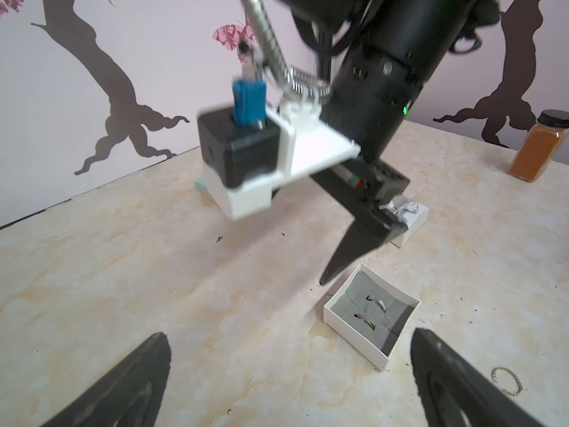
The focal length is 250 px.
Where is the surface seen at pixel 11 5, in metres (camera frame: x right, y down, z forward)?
(-0.396, -0.281, 0.357)

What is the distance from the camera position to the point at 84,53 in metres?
0.430

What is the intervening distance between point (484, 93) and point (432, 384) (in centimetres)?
73.1

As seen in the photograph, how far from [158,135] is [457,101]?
738 millimetres

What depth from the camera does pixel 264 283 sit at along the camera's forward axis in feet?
1.068

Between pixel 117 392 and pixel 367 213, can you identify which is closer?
pixel 117 392

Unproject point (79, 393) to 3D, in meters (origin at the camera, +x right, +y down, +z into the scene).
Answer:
(-0.196, 0.162, 0.249)

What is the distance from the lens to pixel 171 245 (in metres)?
0.381

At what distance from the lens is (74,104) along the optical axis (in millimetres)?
450

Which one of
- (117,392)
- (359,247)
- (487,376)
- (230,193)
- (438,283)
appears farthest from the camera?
(438,283)

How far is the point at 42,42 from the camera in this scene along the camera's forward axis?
39.3cm

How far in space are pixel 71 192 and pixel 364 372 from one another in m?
0.594

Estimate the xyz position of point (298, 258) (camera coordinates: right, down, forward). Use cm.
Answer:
(2.0, 5.8, 35.1)

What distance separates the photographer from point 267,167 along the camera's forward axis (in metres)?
0.127

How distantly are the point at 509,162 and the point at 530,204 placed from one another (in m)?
0.131

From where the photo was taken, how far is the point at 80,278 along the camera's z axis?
1.138 ft

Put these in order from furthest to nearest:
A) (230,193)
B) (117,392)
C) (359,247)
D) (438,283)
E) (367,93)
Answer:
(438,283)
(359,247)
(367,93)
(230,193)
(117,392)

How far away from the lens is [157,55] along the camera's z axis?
0.502 meters

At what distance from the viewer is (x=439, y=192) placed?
437mm

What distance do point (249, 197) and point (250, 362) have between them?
0.200 m

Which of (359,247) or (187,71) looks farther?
(187,71)

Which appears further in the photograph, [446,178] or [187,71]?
[187,71]

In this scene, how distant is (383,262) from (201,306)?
0.239 metres
